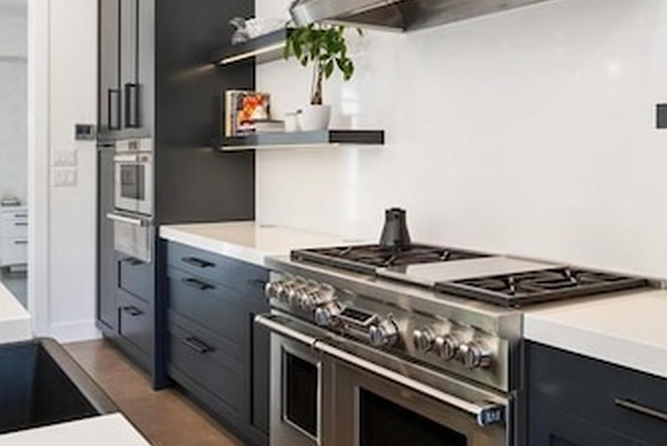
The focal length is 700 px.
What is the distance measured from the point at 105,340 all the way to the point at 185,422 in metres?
1.64

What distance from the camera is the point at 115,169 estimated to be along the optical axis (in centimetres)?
438

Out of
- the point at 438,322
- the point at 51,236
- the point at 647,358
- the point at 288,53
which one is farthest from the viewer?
the point at 51,236

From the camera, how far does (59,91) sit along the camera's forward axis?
4658 mm

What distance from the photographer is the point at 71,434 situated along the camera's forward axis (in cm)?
94

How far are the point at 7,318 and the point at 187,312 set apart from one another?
1.92 metres

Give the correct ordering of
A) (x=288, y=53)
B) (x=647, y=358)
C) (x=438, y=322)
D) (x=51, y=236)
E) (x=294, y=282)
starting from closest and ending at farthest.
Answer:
(x=647, y=358), (x=438, y=322), (x=294, y=282), (x=288, y=53), (x=51, y=236)

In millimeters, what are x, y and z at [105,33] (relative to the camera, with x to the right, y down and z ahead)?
(-1515, -1262, 4562)

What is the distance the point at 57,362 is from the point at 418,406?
0.93m

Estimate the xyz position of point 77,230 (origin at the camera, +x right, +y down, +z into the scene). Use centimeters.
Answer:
(-174, 4, 478)

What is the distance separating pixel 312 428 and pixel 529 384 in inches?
38.1

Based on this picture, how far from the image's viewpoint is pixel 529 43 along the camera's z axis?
2.30m

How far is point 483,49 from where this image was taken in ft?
8.17

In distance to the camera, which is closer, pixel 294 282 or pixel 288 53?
pixel 294 282

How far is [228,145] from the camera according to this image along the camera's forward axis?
379 cm

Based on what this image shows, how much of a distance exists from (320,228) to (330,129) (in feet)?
1.85

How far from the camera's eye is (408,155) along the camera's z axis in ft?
9.47

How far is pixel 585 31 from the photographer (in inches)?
83.5

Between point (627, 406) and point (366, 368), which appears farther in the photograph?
point (366, 368)

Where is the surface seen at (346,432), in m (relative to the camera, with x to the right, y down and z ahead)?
(0.04, 0.63, 2.21)

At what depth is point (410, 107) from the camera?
9.40 ft

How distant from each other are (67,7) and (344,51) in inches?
100

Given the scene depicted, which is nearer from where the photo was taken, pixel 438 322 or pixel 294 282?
pixel 438 322
